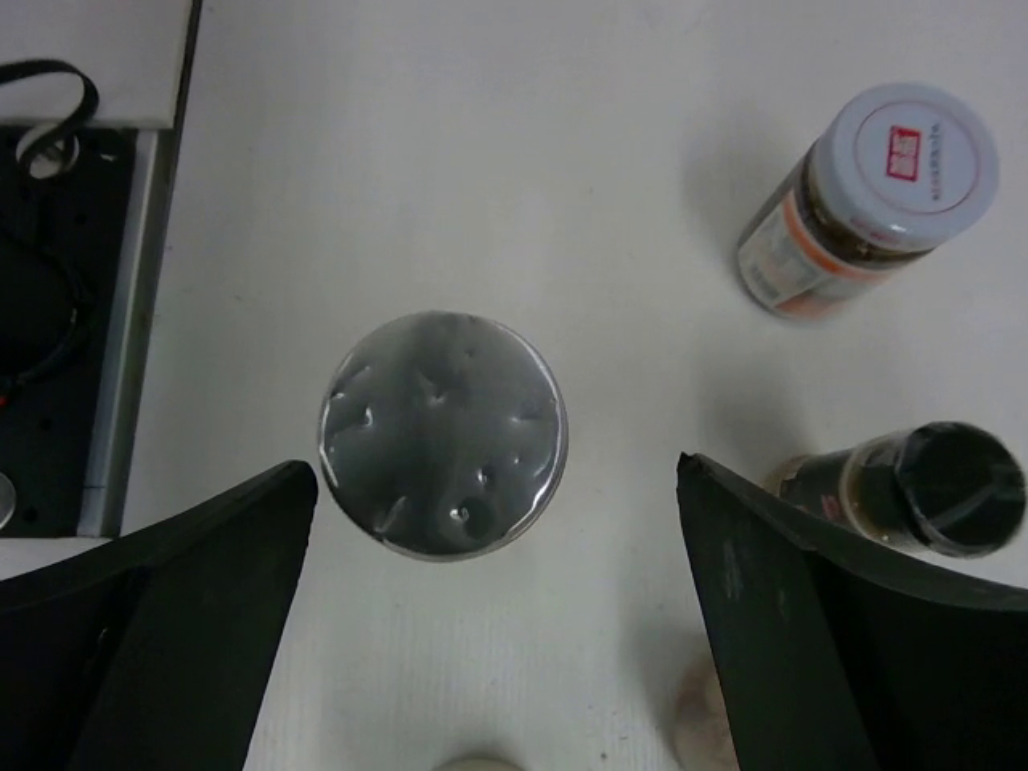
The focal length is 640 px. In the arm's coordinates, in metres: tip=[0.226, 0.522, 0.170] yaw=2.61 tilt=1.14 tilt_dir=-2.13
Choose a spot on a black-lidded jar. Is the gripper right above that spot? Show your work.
Black-lidded jar: pixel (937, 485)
Spot straight below the gripper: (494, 472)
Offset right in the picture: about 0.131 m
Offset up in the picture: about 0.000 m
Picture right, in the arm's axes = (cos(yaw), sin(yaw)) = (cos(2.61), sin(2.61)) = (-0.862, 0.507)
Picture up, in the arm's axes = (-sin(yaw), cos(yaw)) = (-0.507, -0.862)
Move = offset right * picture right + offset up * picture up = 0.131 * (-0.862, 0.507) + 0.000 * (-0.507, -0.862) = (-0.113, 0.066) m
New position = tip + move = (0.226, 0.522) + (-0.113, 0.066) = (0.113, 0.588) m
Distance to move = sqrt((-0.113)^2 + 0.066^2) = 0.131 m
Lined up (within 0.02 m)? 0.131 >= 0.02, so no
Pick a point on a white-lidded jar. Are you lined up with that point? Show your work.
White-lidded jar: pixel (901, 175)
Spot straight below the gripper: (494, 472)
Offset right in the picture: about 0.142 m
Offset up in the picture: about 0.107 m
Picture right, in the arm's axes = (cos(yaw), sin(yaw)) = (cos(2.61), sin(2.61)) = (-0.862, 0.507)
Picture up, in the arm's axes = (-sin(yaw), cos(yaw)) = (-0.507, -0.862)
Move = offset right * picture right + offset up * picture up = 0.142 * (-0.862, 0.507) + 0.107 * (-0.507, -0.862) = (-0.177, -0.020) m
New position = tip + move = (0.226, 0.522) + (-0.177, -0.020) = (0.049, 0.502) m
Distance to move = sqrt((-0.177)^2 + (-0.020)^2) = 0.178 m
Lined up (within 0.02 m)? 0.178 >= 0.02, so no
